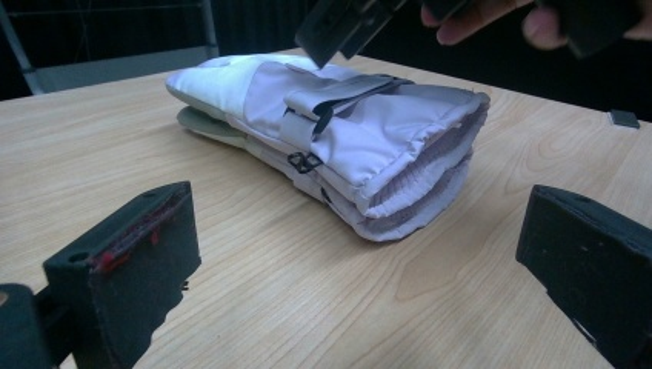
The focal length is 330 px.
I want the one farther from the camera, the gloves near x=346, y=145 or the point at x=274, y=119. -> point at x=274, y=119
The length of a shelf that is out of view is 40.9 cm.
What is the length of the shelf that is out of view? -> 40.9 cm
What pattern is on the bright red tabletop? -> The tabletop is light wood, not red.
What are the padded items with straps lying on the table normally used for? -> They are normally worn to keep hands warm in the cold.
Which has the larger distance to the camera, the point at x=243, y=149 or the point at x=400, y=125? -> point at x=243, y=149
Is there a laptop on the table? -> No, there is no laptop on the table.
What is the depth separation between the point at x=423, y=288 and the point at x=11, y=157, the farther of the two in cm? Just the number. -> 10.6
